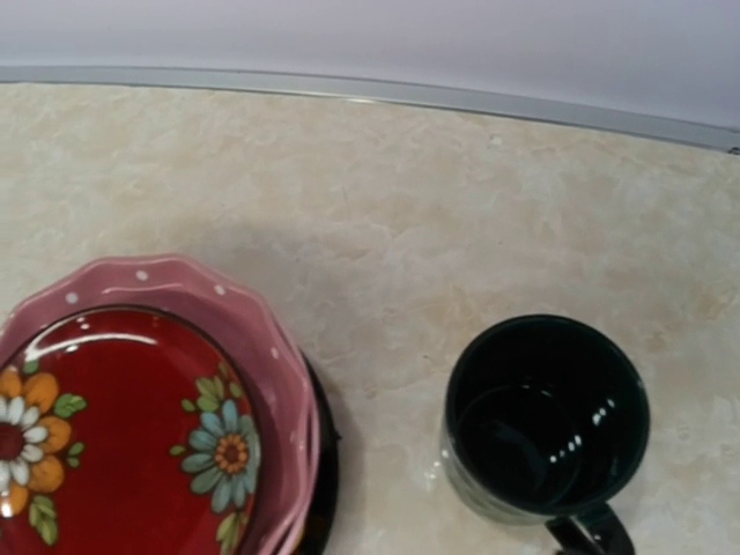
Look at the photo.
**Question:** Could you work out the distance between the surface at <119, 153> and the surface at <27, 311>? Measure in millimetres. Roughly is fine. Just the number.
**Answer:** 179

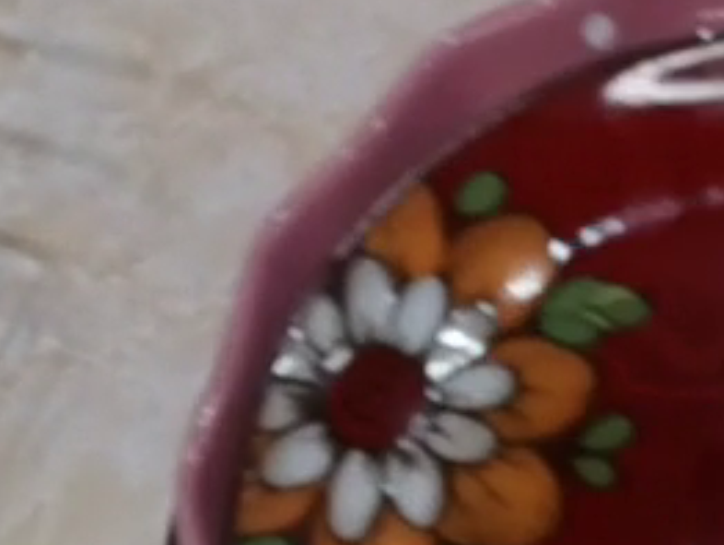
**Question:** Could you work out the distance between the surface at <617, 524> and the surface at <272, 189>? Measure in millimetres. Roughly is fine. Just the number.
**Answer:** 167

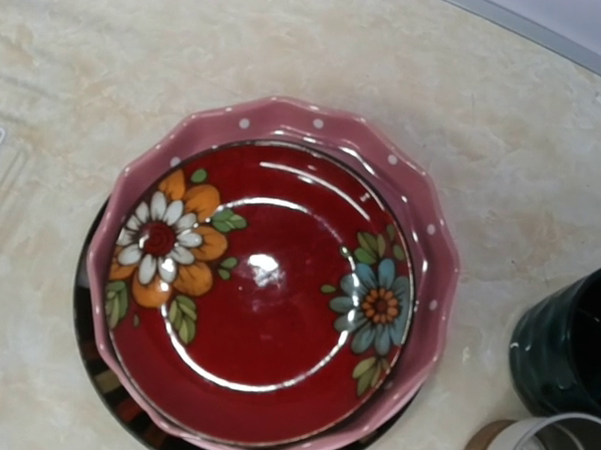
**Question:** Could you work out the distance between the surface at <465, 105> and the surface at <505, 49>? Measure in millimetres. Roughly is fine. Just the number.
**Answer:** 74

